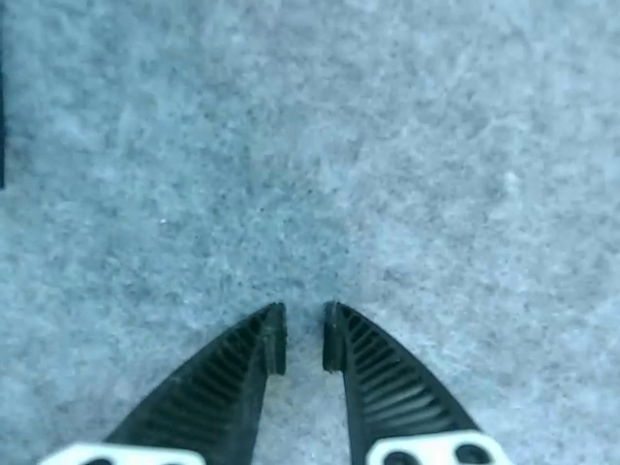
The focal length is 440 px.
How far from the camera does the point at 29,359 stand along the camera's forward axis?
0.375 feet

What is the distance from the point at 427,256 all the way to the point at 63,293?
9.6 cm

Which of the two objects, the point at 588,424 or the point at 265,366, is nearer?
the point at 265,366

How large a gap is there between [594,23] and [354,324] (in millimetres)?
98

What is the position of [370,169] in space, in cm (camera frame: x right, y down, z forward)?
(1.3, -1.7, 11.5)

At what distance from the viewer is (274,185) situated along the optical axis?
0.115 metres

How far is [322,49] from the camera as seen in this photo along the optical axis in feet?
0.360

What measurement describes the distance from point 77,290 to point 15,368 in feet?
0.090

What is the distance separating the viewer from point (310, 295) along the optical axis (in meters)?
0.121

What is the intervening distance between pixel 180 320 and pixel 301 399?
0.135 ft

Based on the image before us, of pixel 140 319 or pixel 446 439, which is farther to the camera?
pixel 140 319

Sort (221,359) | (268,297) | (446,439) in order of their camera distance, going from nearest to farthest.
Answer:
(446,439) < (221,359) < (268,297)

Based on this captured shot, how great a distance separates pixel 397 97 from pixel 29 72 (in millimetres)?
92

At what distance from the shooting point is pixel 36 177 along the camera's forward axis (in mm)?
108

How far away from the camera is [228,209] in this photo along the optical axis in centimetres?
11.6

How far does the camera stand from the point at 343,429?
12.8cm

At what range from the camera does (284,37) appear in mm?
109

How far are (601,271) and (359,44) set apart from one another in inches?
3.57

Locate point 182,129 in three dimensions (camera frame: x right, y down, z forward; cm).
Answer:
(-3.5, -2.6, 11.1)

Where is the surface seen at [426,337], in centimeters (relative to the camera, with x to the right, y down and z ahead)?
(3.0, 3.0, 12.4)

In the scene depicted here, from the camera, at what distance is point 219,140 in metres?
0.112

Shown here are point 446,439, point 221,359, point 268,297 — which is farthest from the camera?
point 268,297

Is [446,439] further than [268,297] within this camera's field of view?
No
